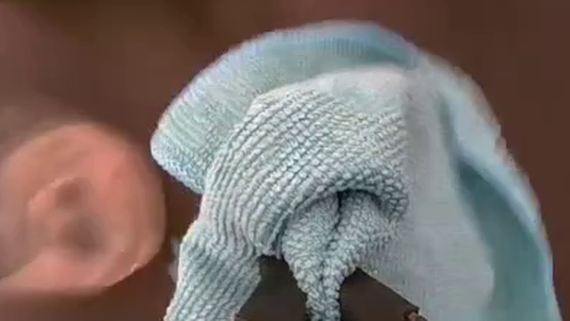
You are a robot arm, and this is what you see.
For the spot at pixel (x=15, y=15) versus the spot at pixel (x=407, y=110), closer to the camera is the spot at pixel (x=407, y=110).
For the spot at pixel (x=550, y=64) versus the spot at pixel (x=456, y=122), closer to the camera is the spot at pixel (x=456, y=122).
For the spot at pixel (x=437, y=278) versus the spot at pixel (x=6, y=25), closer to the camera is the spot at pixel (x=437, y=278).
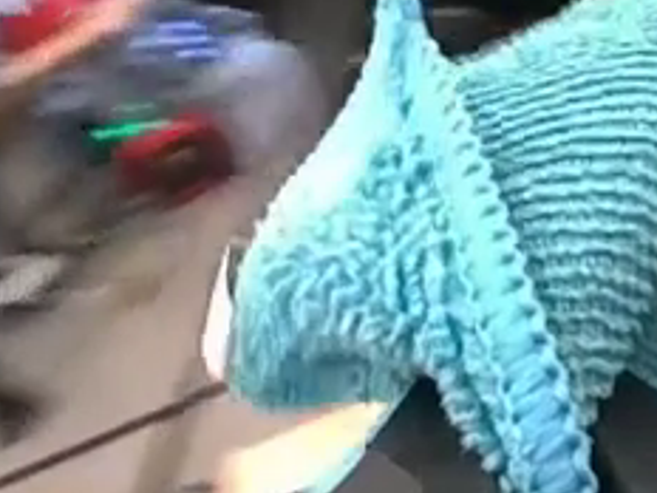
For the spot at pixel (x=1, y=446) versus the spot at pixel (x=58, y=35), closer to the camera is the spot at pixel (x=1, y=446).
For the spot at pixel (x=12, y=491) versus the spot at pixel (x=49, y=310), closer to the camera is the spot at pixel (x=12, y=491).
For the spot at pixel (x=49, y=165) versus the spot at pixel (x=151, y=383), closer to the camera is the spot at pixel (x=151, y=383).
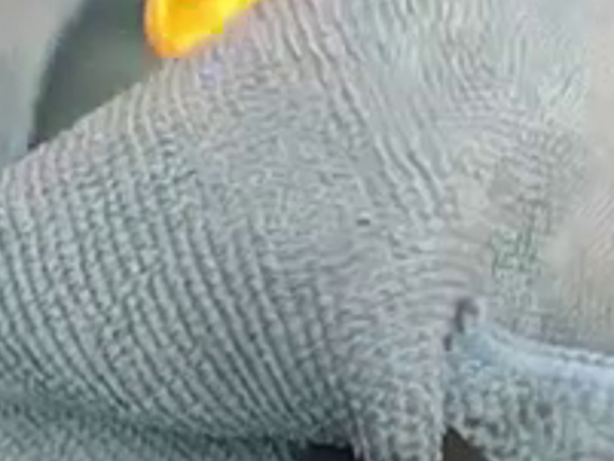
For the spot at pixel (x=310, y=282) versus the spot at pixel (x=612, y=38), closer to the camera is the spot at pixel (x=310, y=282).
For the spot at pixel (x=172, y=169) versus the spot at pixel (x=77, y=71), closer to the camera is the spot at pixel (x=172, y=169).
